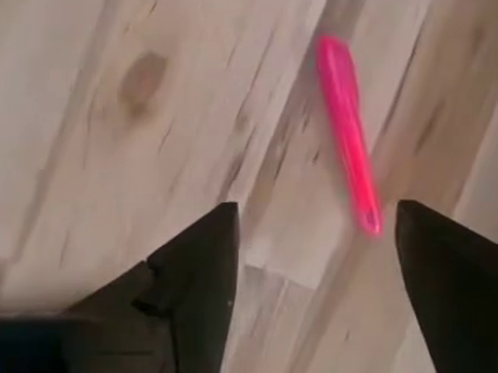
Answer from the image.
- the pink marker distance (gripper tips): 9.1 cm.
